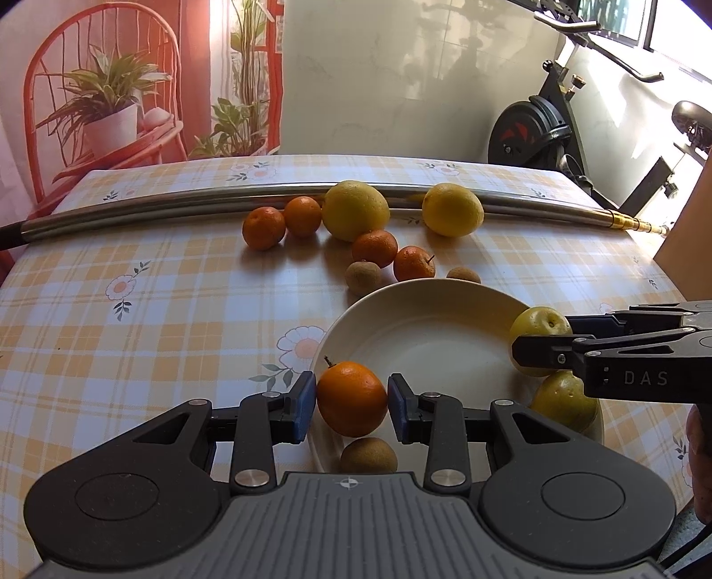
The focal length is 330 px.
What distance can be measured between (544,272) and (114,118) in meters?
0.777

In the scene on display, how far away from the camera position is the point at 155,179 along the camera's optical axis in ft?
1.235

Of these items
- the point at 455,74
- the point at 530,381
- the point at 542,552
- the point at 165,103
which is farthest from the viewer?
the point at 455,74

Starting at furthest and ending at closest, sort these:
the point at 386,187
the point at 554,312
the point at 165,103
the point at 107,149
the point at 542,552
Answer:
the point at 165,103 → the point at 107,149 → the point at 386,187 → the point at 554,312 → the point at 542,552

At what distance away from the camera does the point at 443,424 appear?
8.4 cm

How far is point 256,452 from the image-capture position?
2.77 inches

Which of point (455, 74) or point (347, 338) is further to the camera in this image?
point (455, 74)

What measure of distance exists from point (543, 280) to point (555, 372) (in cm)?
15.0

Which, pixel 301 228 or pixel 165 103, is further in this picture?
pixel 165 103

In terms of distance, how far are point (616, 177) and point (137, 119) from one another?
153.2 cm

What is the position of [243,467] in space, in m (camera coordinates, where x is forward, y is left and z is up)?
(0.064, 0.024, -0.037)

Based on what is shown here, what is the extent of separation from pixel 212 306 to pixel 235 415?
6.53 inches

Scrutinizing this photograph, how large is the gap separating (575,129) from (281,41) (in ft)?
3.447

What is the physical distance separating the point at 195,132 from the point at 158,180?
0.485m

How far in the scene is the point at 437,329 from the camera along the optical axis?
0.236 metres

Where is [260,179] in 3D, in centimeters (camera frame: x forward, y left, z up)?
(38.3, 11.1, 15.0)

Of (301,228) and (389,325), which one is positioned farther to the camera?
(301,228)

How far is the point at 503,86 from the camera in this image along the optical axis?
121.3cm

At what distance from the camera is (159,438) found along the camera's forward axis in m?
0.075

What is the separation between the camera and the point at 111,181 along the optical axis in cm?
37.7

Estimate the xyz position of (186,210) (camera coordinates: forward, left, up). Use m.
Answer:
(0.303, 0.168, 0.092)

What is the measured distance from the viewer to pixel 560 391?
0.166 meters

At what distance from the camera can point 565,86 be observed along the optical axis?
83.1cm
